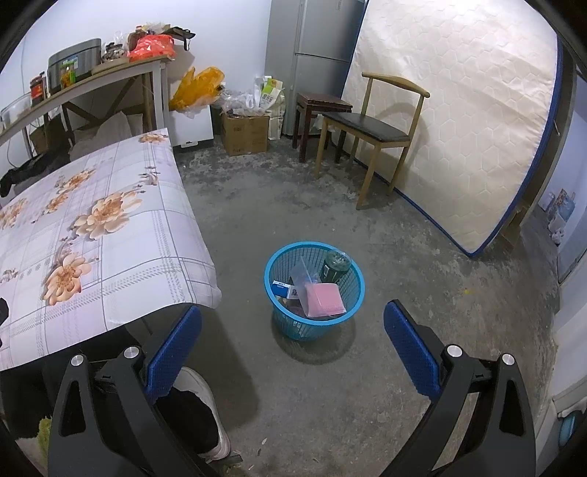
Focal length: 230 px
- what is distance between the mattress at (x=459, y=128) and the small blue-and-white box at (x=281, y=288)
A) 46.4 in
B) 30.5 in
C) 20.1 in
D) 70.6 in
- A
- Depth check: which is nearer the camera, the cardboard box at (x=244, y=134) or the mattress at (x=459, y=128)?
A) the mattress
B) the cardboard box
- A
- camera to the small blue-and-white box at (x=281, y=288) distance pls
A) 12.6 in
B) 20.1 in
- B
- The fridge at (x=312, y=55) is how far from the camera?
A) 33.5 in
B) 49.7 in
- B
